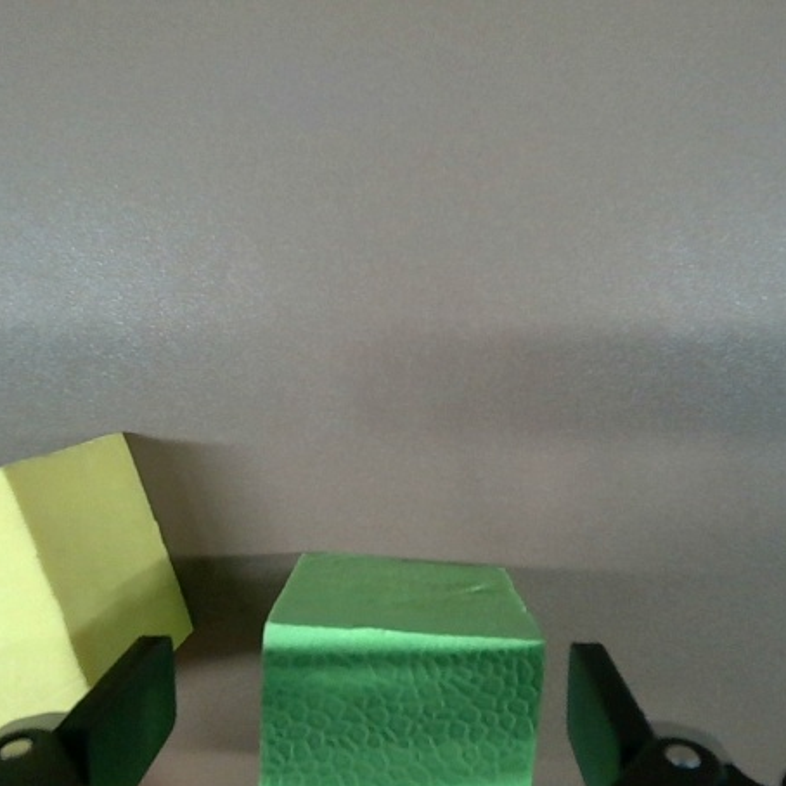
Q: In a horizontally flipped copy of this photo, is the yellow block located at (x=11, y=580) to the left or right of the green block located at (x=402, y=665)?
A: Right.
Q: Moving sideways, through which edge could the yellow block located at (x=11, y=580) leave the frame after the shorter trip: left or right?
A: Left.
